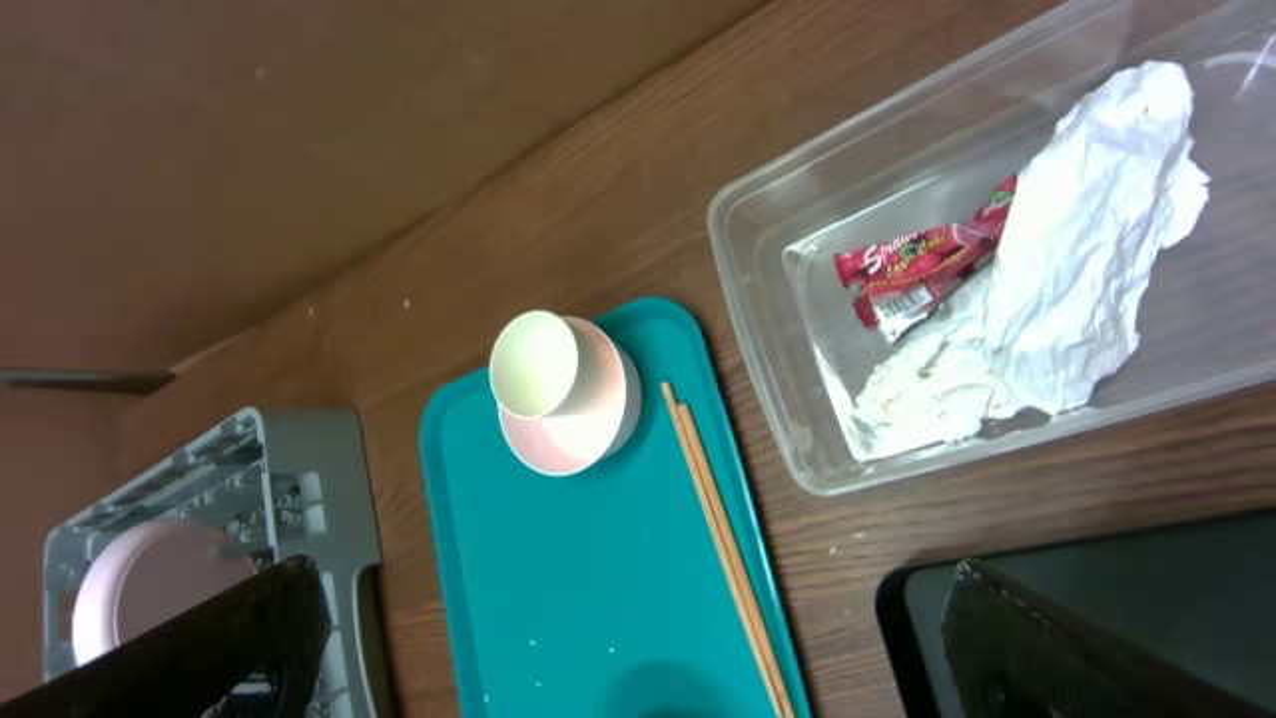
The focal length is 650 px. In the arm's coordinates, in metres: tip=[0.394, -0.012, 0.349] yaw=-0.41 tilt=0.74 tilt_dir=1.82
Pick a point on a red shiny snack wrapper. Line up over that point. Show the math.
Red shiny snack wrapper: pixel (906, 272)
Where the gripper would land: (915, 479)
Gap right in the image ≈ 0.006 m
Gap up in the image ≈ 0.122 m
Image right, in the arm's axes = (cos(yaw), sin(yaw)) = (cos(-0.41), sin(-0.41)) = (0.917, -0.399)
Image up, in the arm's axes = (-sin(yaw), cos(yaw)) = (0.399, 0.917)
Move = gap right × image right + gap up × image up = 0.006 × (0.917, -0.399) + 0.122 × (0.399, 0.917) = (0.054, 0.109) m
New position = tip + move = (0.394, -0.012) + (0.054, 0.109) = (0.448, 0.097) m
Distance to move = √(0.054² + 0.109²) = 0.122 m
Lined up before the move (within 0.02 m)? 0.122 ≥ 0.02, so no
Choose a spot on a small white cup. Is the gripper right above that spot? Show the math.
Small white cup: pixel (543, 365)
Where the gripper would land: (915, 479)
Gap right in the image ≈ -0.229 m
Gap up in the image ≈ 0.076 m
Image right, in the arm's axes = (cos(yaw), sin(yaw)) = (cos(-0.41), sin(-0.41)) = (0.917, -0.399)
Image up, in the arm's axes = (-sin(yaw), cos(yaw)) = (0.399, 0.917)
Move = gap right × image right + gap up × image up = -0.229 × (0.917, -0.399) + 0.076 × (0.399, 0.917) = (-0.180, 0.161) m
New position = tip + move = (0.394, -0.012) + (-0.180, 0.161) = (0.214, 0.149) m
Distance to move = √((-0.180)² + 0.161²) = 0.241 m
Lined up (within 0.02 m)? 0.241 ≥ 0.02, so no
